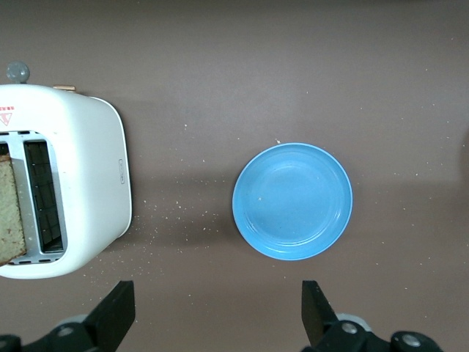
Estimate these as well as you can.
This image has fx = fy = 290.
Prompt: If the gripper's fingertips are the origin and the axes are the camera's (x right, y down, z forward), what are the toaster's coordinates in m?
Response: (-0.178, -0.107, 0.140)

